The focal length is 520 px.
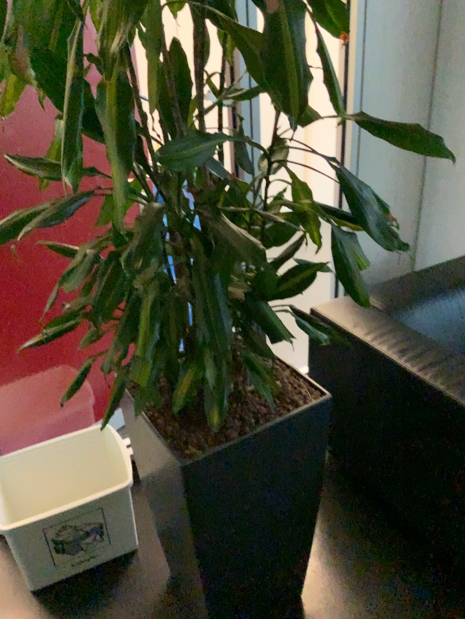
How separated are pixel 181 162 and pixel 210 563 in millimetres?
914

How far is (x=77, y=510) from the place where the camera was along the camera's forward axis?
5.12ft

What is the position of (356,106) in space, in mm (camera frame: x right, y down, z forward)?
(479, -756, 1989)

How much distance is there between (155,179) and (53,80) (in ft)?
0.73

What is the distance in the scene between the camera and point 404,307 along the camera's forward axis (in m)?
1.80

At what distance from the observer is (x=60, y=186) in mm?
1548

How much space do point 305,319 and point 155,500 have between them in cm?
67

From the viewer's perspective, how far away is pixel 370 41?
1.87 m

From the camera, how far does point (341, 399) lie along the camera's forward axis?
1768mm

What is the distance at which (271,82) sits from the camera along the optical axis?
0.62 m

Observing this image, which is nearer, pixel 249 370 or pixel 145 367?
pixel 145 367

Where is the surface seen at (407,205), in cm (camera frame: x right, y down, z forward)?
(76, -42, 225)

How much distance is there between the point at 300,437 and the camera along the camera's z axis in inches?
47.4

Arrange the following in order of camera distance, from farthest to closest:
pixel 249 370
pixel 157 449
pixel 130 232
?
1. pixel 157 449
2. pixel 249 370
3. pixel 130 232

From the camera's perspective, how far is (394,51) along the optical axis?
1921 mm

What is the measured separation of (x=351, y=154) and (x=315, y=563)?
4.69 ft

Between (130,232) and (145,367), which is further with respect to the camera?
(145,367)

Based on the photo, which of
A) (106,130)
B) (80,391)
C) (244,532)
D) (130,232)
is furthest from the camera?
(80,391)

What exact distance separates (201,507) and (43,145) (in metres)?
0.94

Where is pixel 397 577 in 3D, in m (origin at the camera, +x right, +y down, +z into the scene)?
(0.50, 0.83, 1.57)

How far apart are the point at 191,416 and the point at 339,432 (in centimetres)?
87

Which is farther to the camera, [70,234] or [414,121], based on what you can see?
[414,121]

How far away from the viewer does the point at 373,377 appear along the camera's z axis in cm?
158
